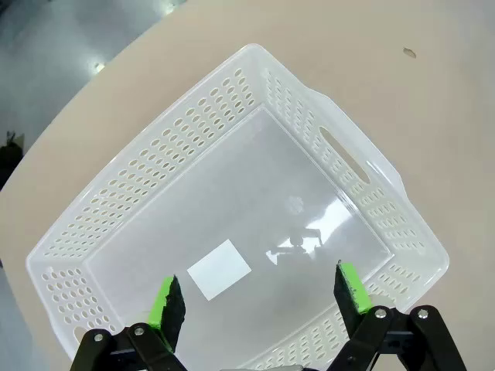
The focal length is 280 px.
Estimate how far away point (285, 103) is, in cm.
21.7
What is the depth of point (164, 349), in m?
0.07
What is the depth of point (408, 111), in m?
0.23
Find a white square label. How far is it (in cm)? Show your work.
Location: (218, 269)
Edge pixels: (207, 255), (230, 286)
Size in pixels = sqrt((230 - 207)^2 + (286 - 255)^2) = 39 px
Physical size: about 3.5 cm
Distance = focal length * physical size / size in pixels = 280 * 3.5 / 39 = 25.1 cm
